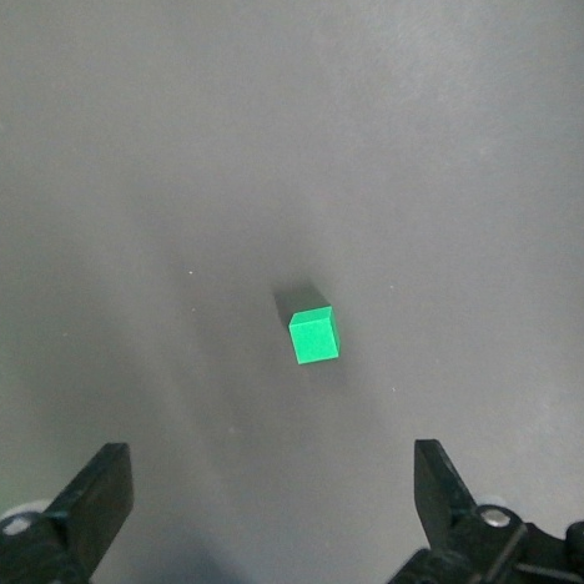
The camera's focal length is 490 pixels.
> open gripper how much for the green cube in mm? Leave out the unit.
38
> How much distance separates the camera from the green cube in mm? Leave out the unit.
405
